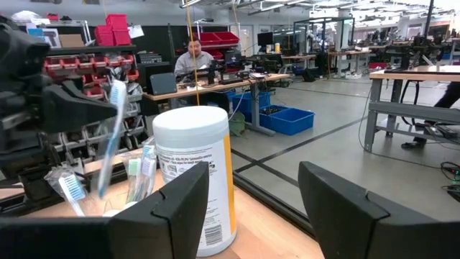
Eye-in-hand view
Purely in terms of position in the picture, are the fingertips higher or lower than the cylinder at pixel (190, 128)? lower
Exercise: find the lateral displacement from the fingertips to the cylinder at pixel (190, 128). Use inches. left 2.4
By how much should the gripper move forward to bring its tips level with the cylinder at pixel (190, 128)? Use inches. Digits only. 6.7
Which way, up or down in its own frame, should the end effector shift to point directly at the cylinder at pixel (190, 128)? down
